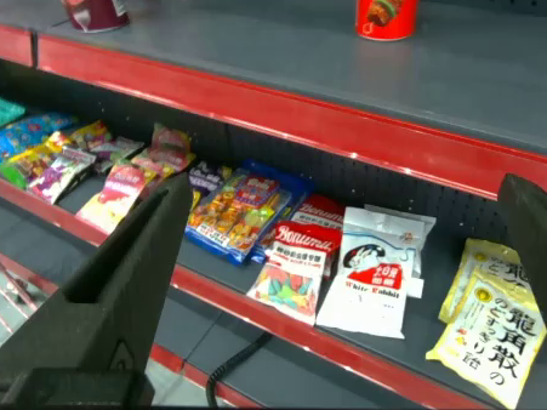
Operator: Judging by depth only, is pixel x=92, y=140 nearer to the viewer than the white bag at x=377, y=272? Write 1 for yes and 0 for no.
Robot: 0
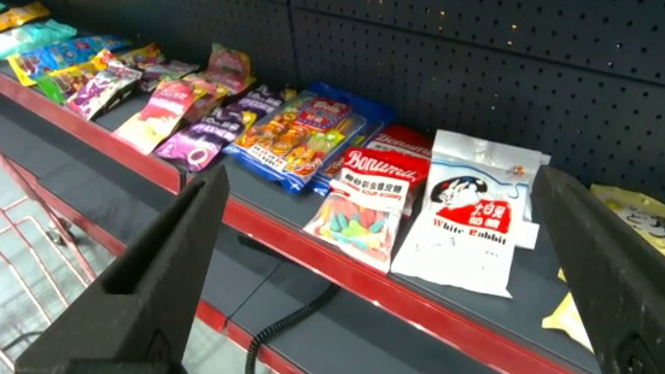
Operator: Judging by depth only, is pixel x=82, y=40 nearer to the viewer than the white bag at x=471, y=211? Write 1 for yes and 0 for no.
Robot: 0
